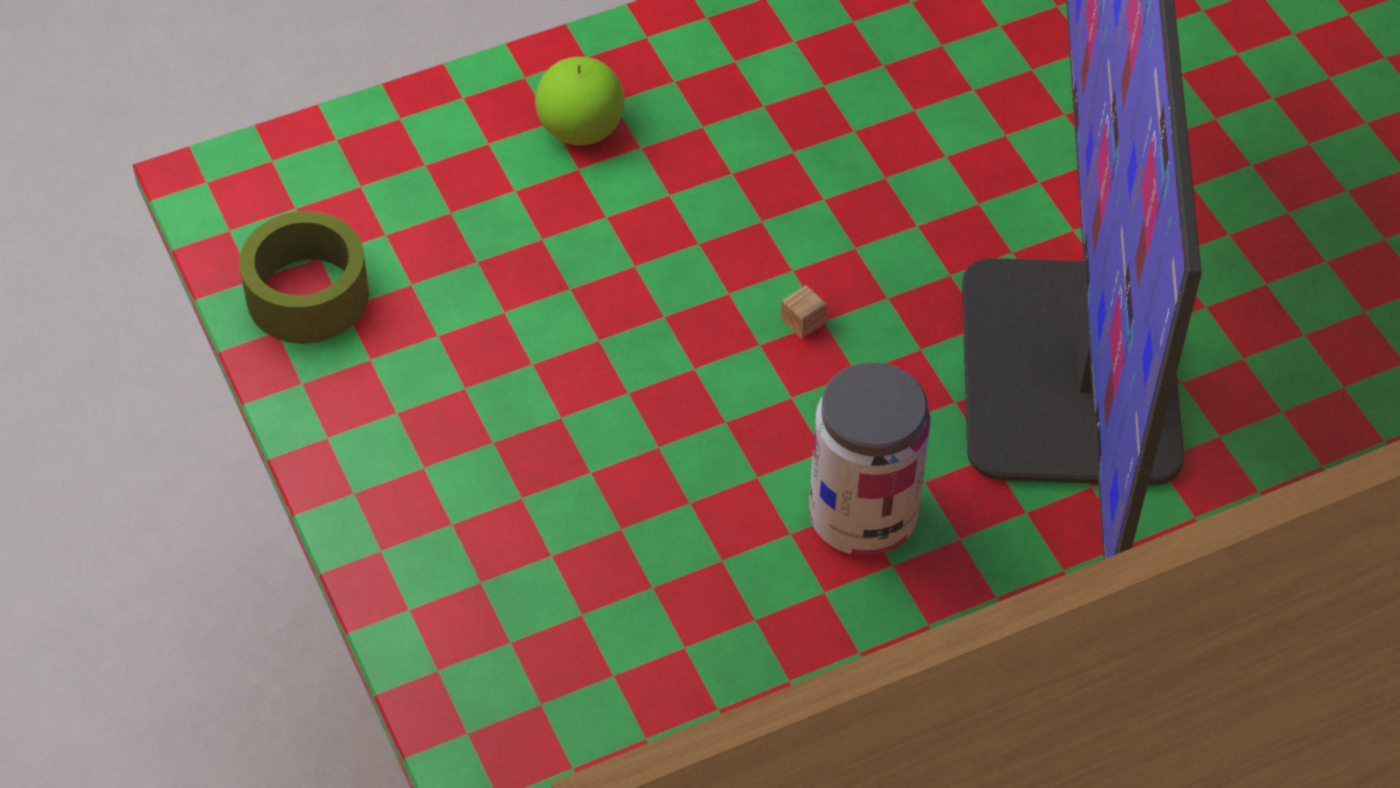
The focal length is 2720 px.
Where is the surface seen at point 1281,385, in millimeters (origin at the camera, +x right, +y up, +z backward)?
(468, 7, -2192)

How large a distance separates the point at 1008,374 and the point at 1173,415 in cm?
13.4

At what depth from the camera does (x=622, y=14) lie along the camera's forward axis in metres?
2.429

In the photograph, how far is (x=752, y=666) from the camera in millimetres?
2031

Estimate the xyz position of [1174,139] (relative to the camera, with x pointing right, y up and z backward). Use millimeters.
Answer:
(294, 158, -1688)

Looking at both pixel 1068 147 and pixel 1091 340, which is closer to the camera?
pixel 1091 340

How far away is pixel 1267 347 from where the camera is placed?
221.5 centimetres

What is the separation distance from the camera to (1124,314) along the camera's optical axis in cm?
187.3

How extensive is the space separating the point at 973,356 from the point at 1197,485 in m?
0.207

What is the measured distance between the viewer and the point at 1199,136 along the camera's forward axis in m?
2.351

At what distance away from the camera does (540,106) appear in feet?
7.555

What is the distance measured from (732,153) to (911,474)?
0.433 metres

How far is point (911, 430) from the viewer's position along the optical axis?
1982 mm

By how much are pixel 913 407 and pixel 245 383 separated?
21.78 inches

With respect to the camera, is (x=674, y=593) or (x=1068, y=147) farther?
(x=1068, y=147)

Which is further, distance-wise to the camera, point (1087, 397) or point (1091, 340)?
point (1087, 397)

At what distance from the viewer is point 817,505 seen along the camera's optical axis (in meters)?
2.070

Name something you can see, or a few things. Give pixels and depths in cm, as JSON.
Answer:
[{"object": "monitor", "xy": [1127, 287], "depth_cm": 186.3}]
